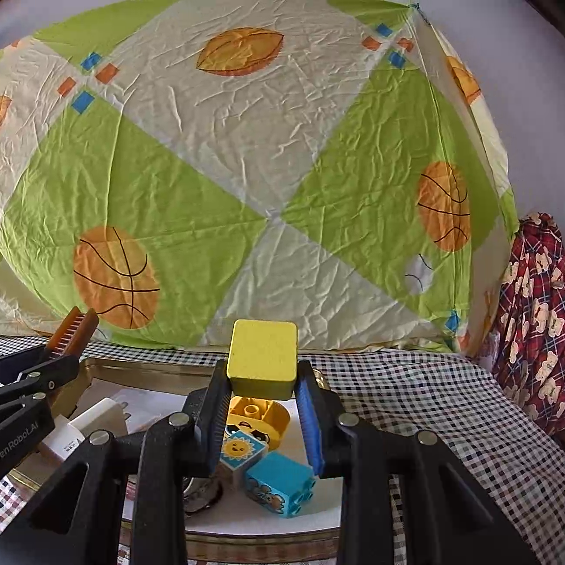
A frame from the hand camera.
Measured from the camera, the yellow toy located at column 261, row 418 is 21.9 centimeters away.
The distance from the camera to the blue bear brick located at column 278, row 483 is 14.8 centimeters.
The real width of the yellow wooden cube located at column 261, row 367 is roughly 2.8 centimeters.
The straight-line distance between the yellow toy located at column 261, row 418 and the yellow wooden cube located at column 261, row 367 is 13.5 centimeters.
